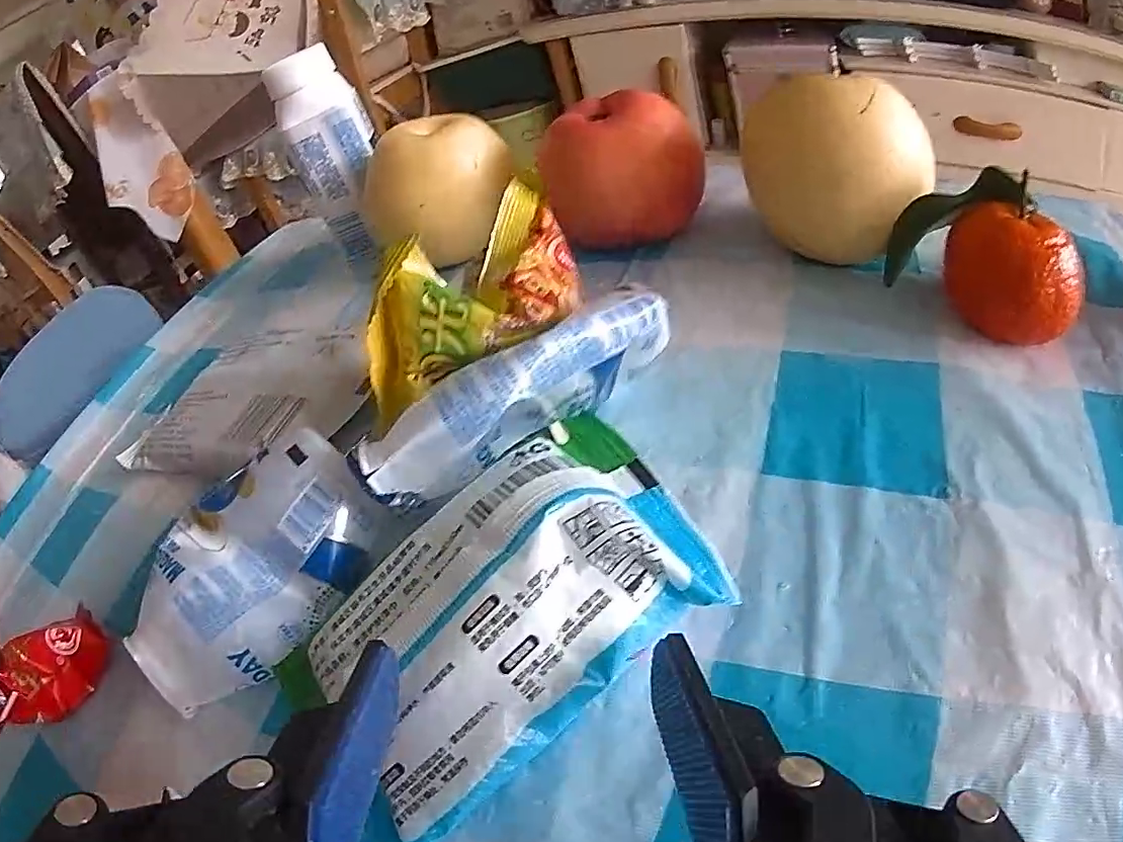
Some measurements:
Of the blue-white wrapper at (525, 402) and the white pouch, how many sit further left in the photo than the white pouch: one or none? None
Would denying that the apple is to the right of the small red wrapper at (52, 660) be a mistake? Yes
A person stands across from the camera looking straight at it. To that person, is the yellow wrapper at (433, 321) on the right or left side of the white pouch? Left
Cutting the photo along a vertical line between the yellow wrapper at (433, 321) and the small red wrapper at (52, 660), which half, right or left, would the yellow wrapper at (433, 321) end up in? Right
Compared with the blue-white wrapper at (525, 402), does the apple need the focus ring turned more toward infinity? Yes
